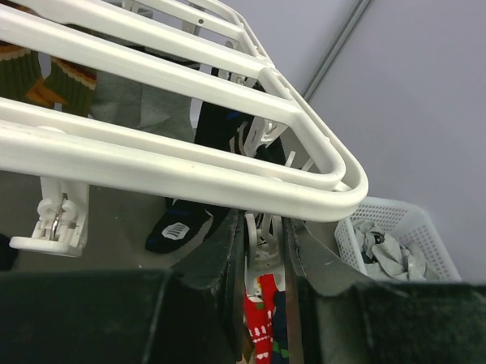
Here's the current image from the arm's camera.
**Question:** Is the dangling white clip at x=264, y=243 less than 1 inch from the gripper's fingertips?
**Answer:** Yes

